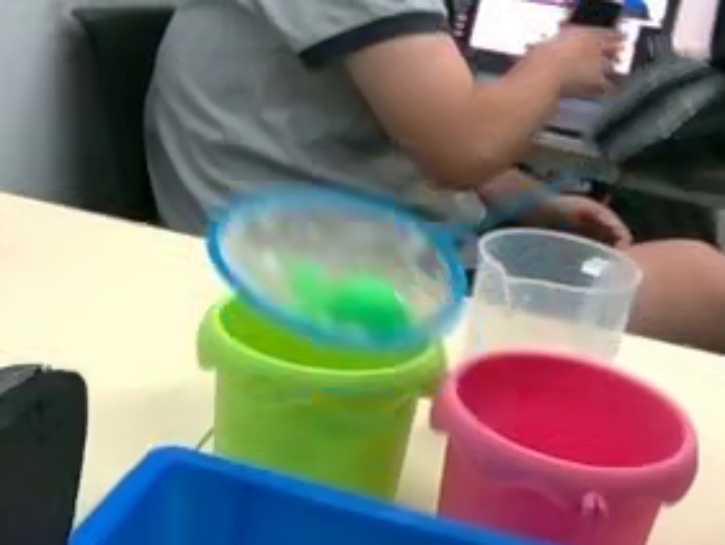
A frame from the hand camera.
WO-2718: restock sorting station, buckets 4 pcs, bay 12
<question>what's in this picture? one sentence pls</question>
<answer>A blue-rimmed net holding something green is over a lime bucket on a table, with a pink bucket, a clear container and a blue bin nearby and a seated person behind.</answer>
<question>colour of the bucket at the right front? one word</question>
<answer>Pink</answer>
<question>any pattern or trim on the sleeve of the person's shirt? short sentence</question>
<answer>The grey sleeve has a dark band around its cuff.</answer>
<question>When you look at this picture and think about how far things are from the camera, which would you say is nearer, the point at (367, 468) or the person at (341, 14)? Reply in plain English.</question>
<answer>The point at (367, 468) is nearer the lens.</answer>
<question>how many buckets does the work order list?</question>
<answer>The work order lists 4 pcs.</answer>
